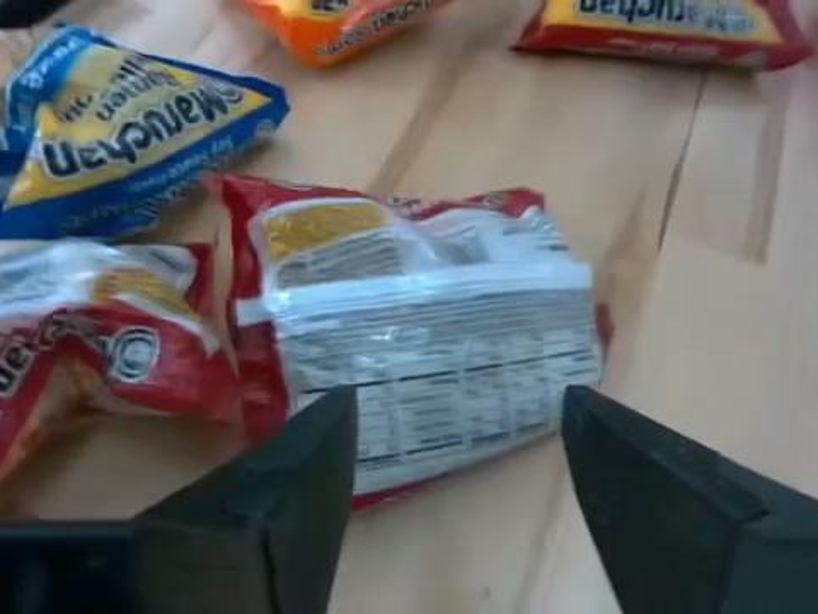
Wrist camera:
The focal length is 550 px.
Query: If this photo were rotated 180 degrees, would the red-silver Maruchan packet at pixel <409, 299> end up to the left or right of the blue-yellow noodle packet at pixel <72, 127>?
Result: left
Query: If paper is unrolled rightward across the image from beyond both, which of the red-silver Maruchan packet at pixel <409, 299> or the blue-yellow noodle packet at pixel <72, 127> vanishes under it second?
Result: the red-silver Maruchan packet
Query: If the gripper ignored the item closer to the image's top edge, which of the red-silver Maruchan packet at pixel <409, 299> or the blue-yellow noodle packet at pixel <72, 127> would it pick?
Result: the red-silver Maruchan packet
